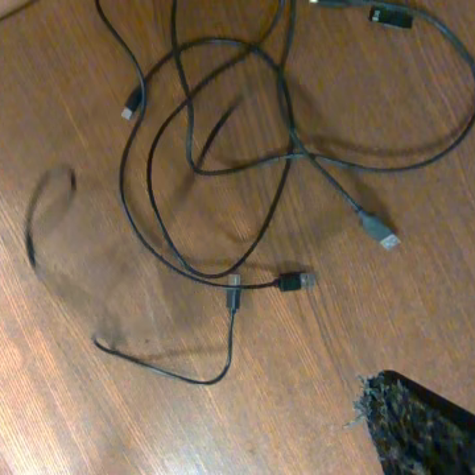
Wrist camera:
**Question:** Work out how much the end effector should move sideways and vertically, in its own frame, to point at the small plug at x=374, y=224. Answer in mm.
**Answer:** 169 mm right, then 76 mm down

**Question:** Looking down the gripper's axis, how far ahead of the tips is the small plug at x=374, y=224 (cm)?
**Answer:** Around 25.8 cm

